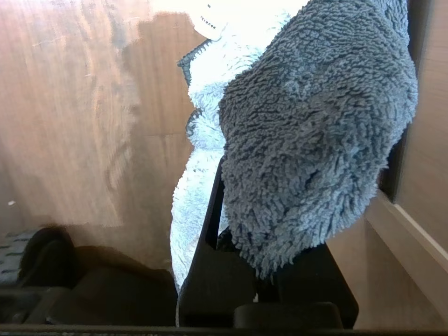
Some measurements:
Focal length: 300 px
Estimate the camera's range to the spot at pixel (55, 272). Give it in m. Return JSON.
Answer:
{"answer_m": 0.474}
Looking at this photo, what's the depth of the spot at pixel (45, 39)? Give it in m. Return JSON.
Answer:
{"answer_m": 0.405}
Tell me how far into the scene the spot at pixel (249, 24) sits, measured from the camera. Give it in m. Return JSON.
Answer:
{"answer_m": 0.144}
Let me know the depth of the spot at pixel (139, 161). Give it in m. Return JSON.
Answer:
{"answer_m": 0.481}
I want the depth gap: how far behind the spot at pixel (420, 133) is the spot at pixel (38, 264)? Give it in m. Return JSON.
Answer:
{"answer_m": 0.063}
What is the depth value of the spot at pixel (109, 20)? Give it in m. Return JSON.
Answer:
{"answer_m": 0.399}
